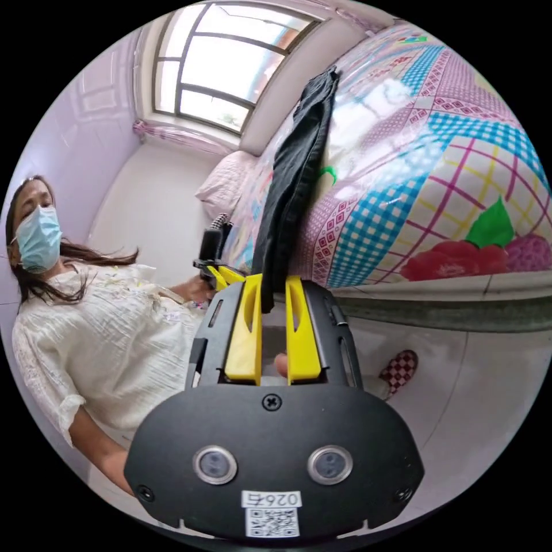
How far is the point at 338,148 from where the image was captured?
17.4 cm

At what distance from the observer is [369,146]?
0.121m

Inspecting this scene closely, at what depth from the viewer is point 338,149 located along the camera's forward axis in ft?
0.574
